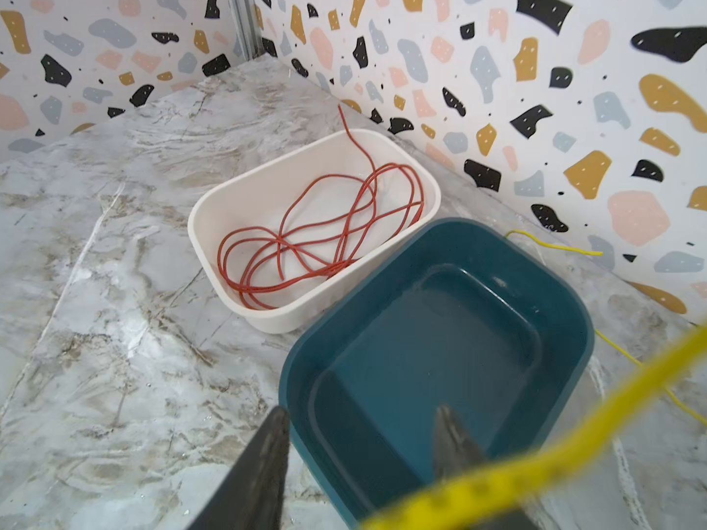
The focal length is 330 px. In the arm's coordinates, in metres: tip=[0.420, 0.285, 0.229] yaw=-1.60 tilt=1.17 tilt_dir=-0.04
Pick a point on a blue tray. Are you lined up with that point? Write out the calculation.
Blue tray: pixel (464, 329)
Where the gripper would land if lowered vertically: (350, 491)
Error right in the picture ≈ 0.113 m
Error up in the picture ≈ 0.121 m
Picture right, in the arm's axes = (cos(yaw), sin(yaw)) = (cos(-1.60), sin(-1.60)) = (-0.029, -1.000)
Picture up, in the arm's axes = (-sin(yaw), cos(yaw)) = (1.000, -0.029)
Move = error right × picture right + error up × picture up = 0.113 × (-0.029, -1.000) + 0.121 × (1.000, -0.029) = (0.118, -0.117) m
Goal = tip + move = (0.420, 0.285) + (0.118, -0.117) = (0.538, 0.168) m
Distance to move = √(0.118² + (-0.117)²) = 0.166 m
Lined up (within 0.02 m)? 0.166 ≥ 0.02, so no
